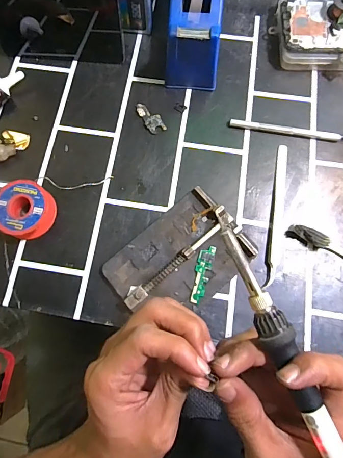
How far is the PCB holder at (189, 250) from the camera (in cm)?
32.5
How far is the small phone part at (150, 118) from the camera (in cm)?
38.3
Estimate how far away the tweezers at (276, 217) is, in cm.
34.4
